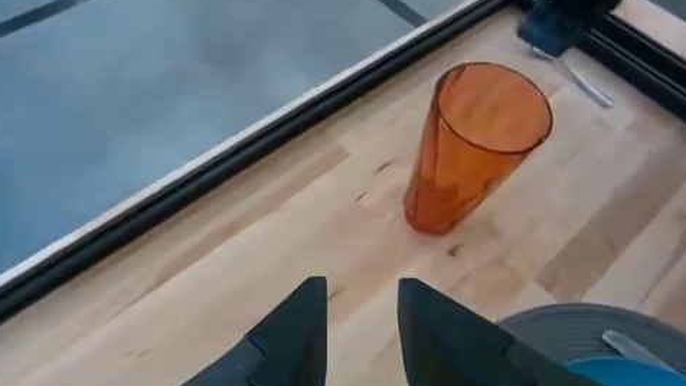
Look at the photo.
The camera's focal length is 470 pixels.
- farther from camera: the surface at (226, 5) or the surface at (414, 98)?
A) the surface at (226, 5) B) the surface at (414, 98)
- A)
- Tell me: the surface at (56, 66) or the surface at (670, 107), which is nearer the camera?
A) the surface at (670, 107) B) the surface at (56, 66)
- A)
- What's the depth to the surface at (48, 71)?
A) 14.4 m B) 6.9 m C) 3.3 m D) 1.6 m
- D)
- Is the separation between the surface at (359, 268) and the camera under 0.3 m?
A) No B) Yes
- A)
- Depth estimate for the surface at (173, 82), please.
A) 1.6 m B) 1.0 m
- A)
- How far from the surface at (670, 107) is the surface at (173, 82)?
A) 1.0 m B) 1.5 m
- B)
